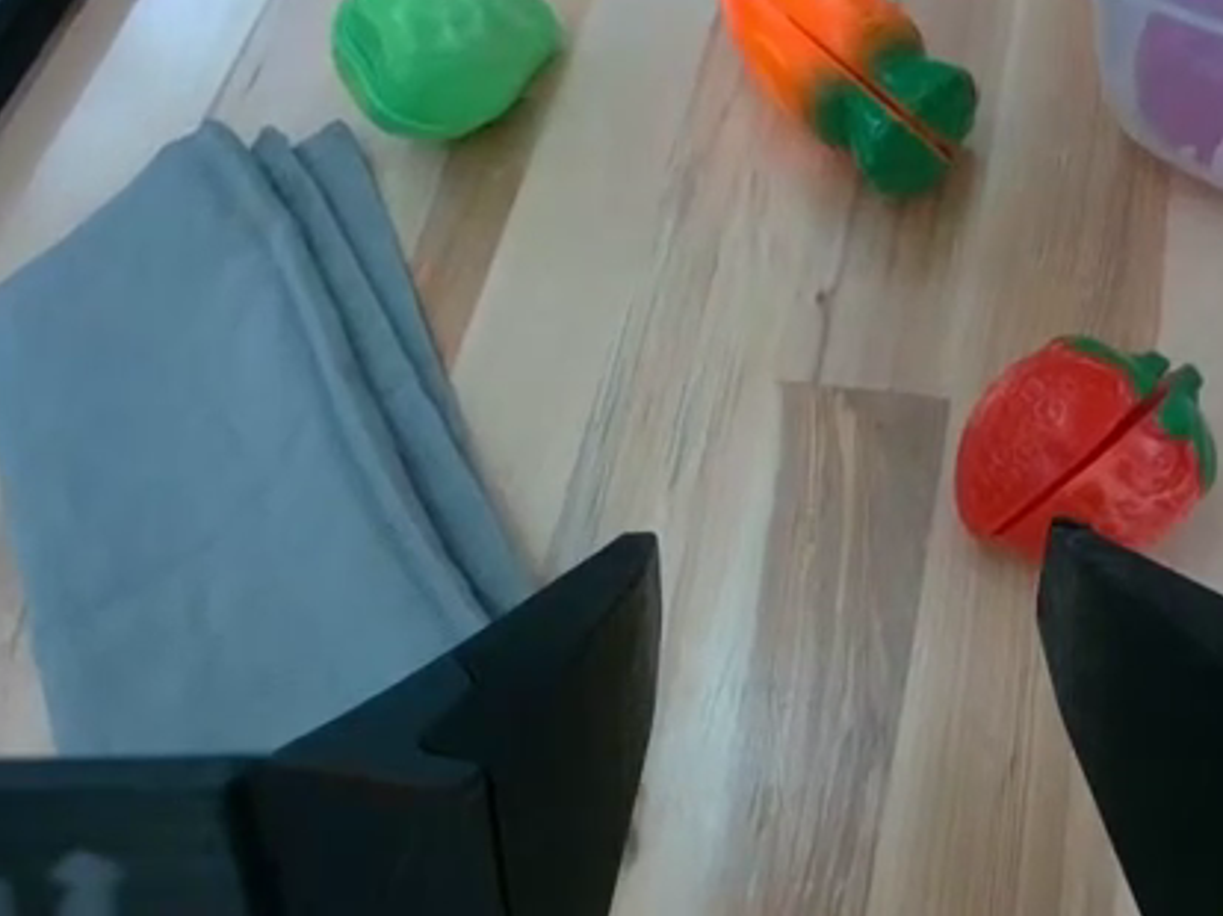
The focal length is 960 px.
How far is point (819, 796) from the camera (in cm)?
19.3
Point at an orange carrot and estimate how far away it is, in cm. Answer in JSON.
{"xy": [840, 57], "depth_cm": 22.9}
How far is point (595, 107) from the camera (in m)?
0.285
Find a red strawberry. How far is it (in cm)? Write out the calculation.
Location: (1085, 441)
Endpoints: (956, 458), (1209, 430)
Size in pixels = sqrt((1209 - 956)^2 + (458 - 430)^2) = 255 px
Physical size ≈ 4.6 cm
Depth = focal length * physical size / size in pixels = 960 * 4.6 / 255 = 17.3 cm
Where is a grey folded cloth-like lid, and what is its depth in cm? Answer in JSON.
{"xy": [217, 465], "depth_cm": 24.1}
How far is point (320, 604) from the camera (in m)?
0.215
